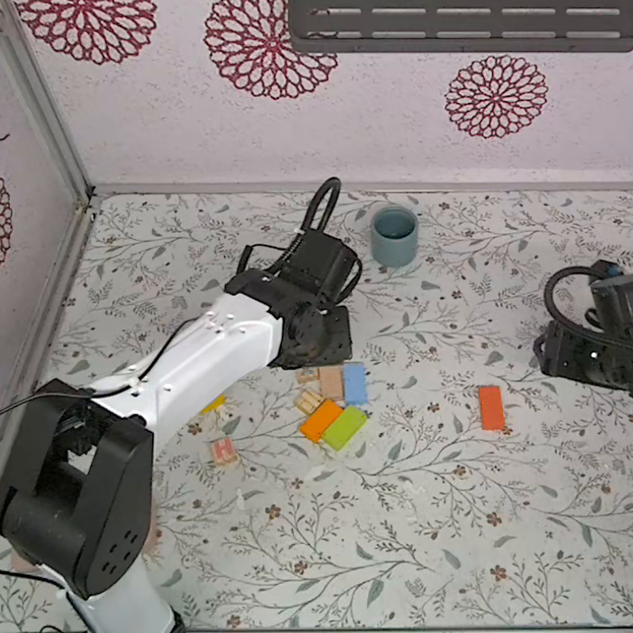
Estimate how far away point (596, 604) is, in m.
0.81
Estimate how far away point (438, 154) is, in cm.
124.6
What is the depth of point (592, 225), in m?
1.19
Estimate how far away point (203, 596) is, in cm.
81.2
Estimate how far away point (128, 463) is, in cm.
45.1
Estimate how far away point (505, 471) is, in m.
0.91
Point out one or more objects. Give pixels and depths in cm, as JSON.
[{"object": "green rectangular block", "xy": [340, 433], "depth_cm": 93.6}, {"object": "orange rectangular block", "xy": [325, 414], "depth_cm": 95.6}, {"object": "teal cup", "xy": [394, 242], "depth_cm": 110.4}]
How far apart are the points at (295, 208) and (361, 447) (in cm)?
46.3
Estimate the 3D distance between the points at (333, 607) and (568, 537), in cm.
29.9
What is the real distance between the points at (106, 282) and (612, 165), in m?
0.91
